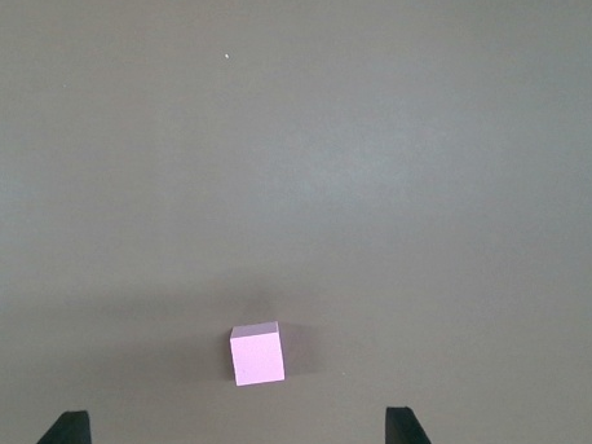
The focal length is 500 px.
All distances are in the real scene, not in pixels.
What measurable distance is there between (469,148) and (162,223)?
419 mm

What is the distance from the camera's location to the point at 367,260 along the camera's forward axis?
2.200 ft

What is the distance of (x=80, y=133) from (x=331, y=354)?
446 millimetres

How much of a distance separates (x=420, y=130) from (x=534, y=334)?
1.028 feet

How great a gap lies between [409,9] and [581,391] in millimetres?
559

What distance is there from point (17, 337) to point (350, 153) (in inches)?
20.28

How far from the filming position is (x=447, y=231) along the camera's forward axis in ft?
2.208

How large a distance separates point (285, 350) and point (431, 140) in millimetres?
339

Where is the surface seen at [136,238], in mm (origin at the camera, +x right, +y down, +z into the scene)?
(-214, 23, 660)

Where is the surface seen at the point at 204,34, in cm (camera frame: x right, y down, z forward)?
(-12.0, -24.7, 65.8)

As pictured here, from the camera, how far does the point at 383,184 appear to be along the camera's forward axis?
0.669 metres

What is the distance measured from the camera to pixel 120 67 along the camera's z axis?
2.149 feet

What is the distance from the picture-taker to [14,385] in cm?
65.8

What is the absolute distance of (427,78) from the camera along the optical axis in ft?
2.193

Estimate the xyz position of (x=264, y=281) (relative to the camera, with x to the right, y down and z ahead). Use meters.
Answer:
(-0.043, 0.080, 0.667)

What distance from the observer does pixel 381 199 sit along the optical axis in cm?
67.0

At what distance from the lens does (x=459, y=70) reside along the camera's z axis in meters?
0.670

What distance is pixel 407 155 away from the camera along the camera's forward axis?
67.0cm
